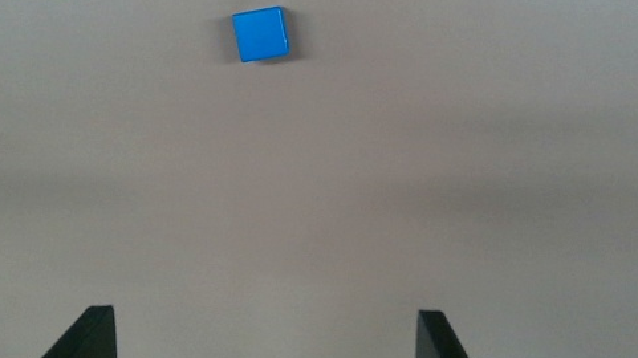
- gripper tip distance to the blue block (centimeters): 39
